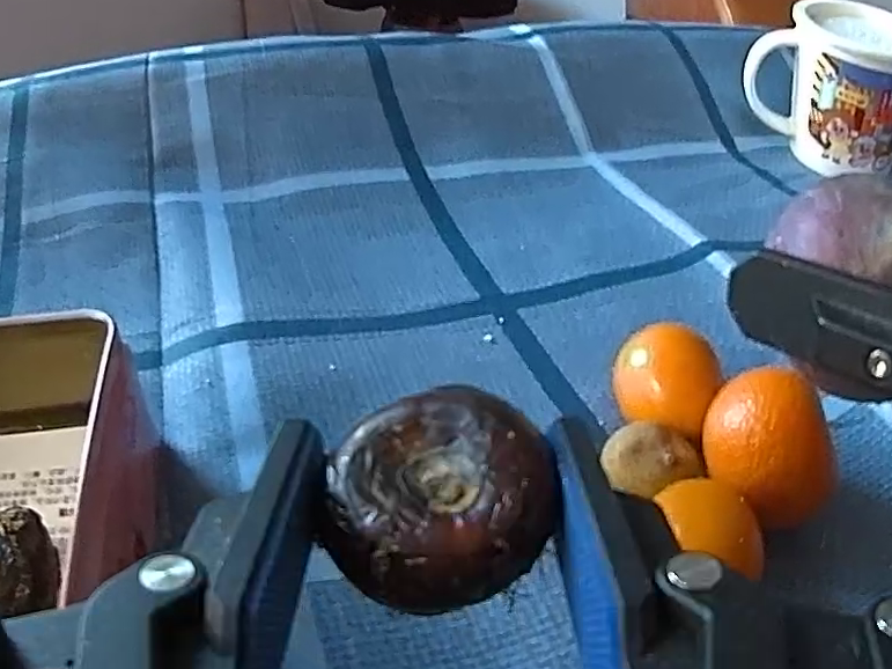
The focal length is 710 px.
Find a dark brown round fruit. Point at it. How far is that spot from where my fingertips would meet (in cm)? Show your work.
Where the fingertips would meet: pixel (428, 443), depth ≈ 13.1 cm
Dark brown round fruit: pixel (441, 492), depth ≈ 9.9 cm
Ahead = object depth − fingertip depth = 9.9 − 13.1 = -3.2 cm
Right of the fingertips ≈ 0.2 cm
Down from the fingertips ≈ -0.1 cm
Total distance = √(ahead² + right² + down²) = √((-3.2)² + 0.2² + (-0.1)²) = 3.2 cm
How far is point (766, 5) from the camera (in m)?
1.165
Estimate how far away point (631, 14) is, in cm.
200.8
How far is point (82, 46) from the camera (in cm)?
152.0
